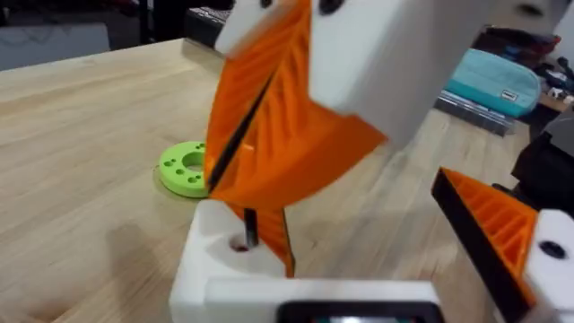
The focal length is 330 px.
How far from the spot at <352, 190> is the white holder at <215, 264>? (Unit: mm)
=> Best guess: 361 millimeters.
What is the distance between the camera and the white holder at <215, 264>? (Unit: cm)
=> Maybe 11.2 centimeters.
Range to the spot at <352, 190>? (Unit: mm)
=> Maybe 452 millimeters.
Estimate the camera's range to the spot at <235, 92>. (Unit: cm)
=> That's 15.3 centimeters.
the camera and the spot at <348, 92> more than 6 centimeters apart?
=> yep
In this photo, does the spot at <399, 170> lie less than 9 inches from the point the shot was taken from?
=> nope
